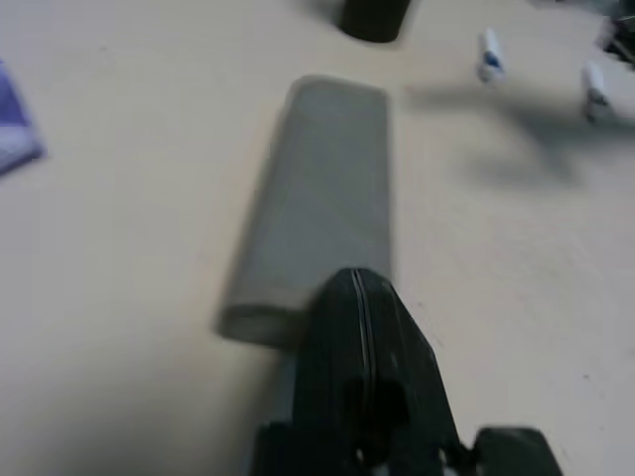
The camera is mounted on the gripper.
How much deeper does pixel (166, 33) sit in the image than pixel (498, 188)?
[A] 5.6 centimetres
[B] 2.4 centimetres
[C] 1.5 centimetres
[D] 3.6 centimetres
[A] 5.6 centimetres

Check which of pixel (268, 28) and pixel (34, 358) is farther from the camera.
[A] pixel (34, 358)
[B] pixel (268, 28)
[B] pixel (268, 28)

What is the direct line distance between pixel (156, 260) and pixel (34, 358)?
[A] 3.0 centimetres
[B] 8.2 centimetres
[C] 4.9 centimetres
[C] 4.9 centimetres

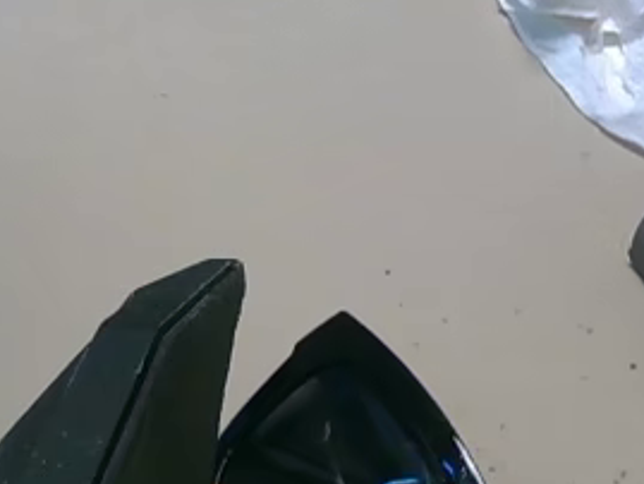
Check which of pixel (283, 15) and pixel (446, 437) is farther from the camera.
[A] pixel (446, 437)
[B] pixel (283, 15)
[B] pixel (283, 15)

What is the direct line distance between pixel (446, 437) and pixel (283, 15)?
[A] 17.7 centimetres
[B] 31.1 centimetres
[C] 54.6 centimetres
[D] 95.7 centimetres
[A] 17.7 centimetres

